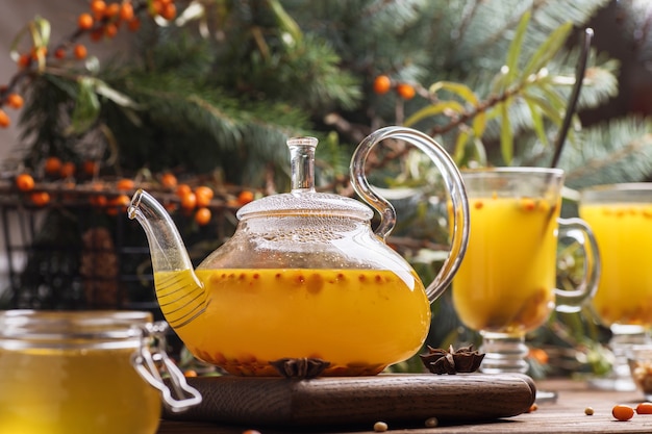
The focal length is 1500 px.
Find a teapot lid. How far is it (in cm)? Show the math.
Location: (305, 192)
Endpoints: (240, 208), (370, 208)
Apparent size = 370 - 240 = 130 px
Real size: about 7.5 cm
Distance from the camera = focal length * real size / apparent size = 1500 * 7.5 / 130 = 86.5 cm
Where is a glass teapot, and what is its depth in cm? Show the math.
Location: (305, 277)
Endpoints: (161, 305), (468, 236)
Apparent size = sqrt((468 - 161)^2 + (305 - 236)^2) = 315 px
Real size: about 17.4 cm
Distance from the camera = focal length * real size / apparent size = 1500 * 17.4 / 315 = 82.9 cm
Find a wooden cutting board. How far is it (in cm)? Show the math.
Location: (357, 399)
Endpoints: (164, 414), (535, 392)
Apparent size = sqrt((535 - 164)^2 + (414 - 392)^2) = 372 px
Real size: about 19.6 cm
Distance from the camera = focal length * real size / apparent size = 1500 * 19.6 / 372 = 79.0 cm
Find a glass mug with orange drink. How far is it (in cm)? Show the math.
Location: (516, 261)
Endpoints: (505, 372), (526, 168)
Apparent size = sqrt((526 - 505)^2 + (372 - 168)^2) = 205 px
Real size: about 14.5 cm
Distance from the camera = focal length * real size / apparent size = 1500 * 14.5 / 205 = 106.1 cm
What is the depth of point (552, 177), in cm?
105.5
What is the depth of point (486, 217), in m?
1.064
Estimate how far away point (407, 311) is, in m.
0.835
